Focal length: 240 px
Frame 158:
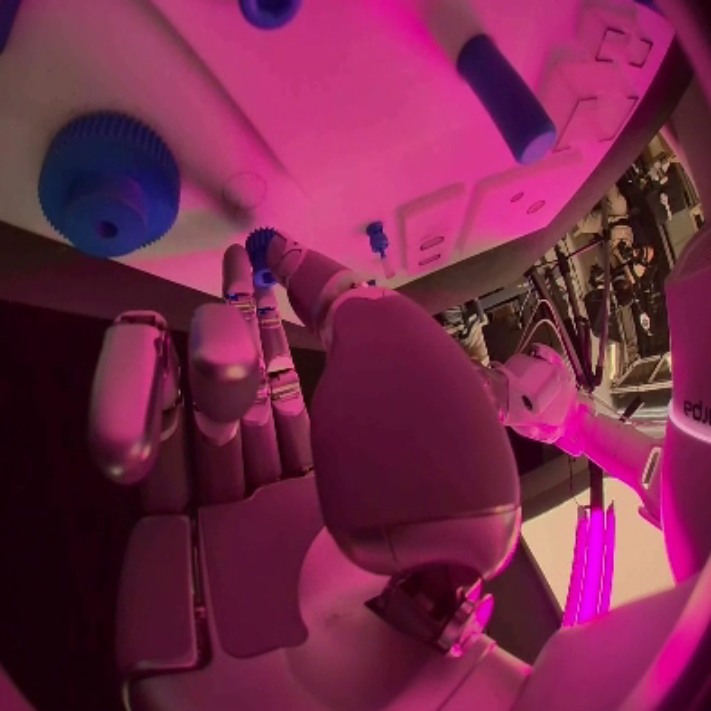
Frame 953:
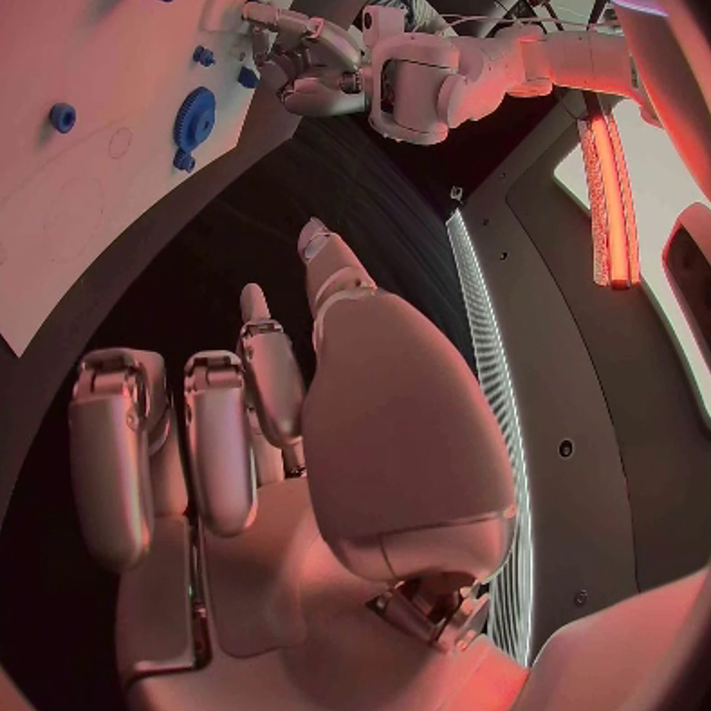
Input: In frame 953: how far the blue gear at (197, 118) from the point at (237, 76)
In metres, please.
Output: 0.091
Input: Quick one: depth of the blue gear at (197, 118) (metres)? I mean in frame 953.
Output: 0.163
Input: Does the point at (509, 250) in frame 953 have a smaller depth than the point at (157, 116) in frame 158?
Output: no
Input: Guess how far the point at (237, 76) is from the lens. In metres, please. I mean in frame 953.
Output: 0.195
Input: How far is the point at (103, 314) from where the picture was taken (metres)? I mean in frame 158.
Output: 0.131
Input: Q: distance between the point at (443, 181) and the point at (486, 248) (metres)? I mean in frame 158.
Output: 0.181
